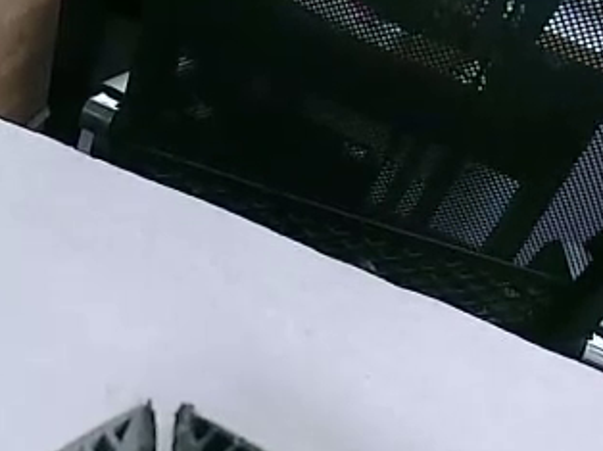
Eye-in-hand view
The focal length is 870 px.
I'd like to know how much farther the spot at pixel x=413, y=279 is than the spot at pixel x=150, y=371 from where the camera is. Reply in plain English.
The spot at pixel x=413, y=279 is more remote from the camera than the spot at pixel x=150, y=371 by 0.406 m.
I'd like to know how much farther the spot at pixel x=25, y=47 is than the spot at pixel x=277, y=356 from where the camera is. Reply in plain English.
The spot at pixel x=25, y=47 is more remote from the camera than the spot at pixel x=277, y=356 by 0.860 m.
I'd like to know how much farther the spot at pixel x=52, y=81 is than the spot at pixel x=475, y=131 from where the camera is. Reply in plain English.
The spot at pixel x=52, y=81 is more remote from the camera than the spot at pixel x=475, y=131 by 0.741 m.
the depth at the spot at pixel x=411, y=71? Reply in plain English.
The spot at pixel x=411, y=71 appears at a camera distance of 0.586 m.
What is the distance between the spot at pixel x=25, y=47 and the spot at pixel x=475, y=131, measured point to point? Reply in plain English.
Going straight from the spot at pixel x=25, y=47 to the spot at pixel x=475, y=131 covers 0.795 m.
